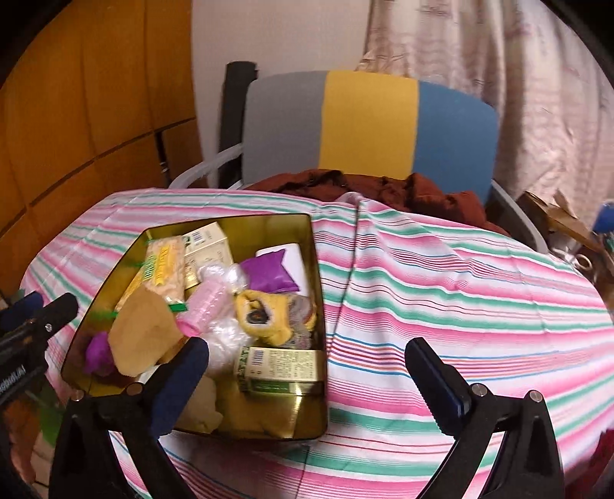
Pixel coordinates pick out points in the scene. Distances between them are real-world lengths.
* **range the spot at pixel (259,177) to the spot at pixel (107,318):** 95.0 cm
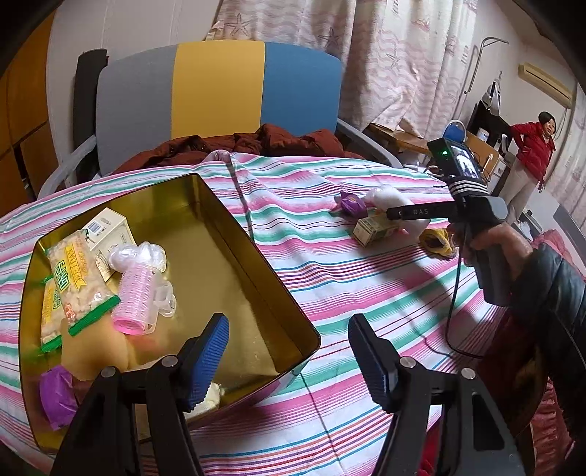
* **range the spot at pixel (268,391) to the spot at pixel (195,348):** 8.5 cm
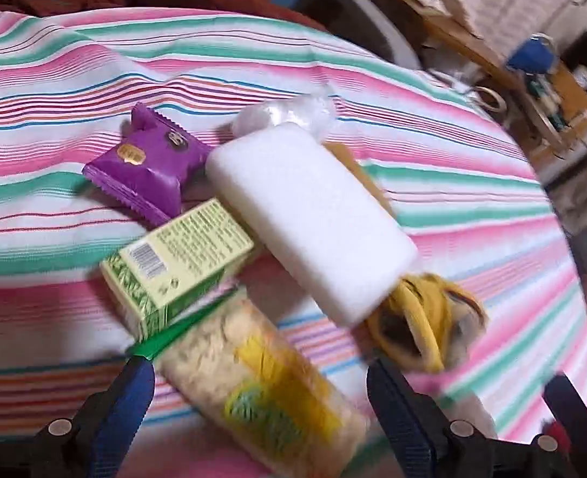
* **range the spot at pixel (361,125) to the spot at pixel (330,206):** 16.3 cm
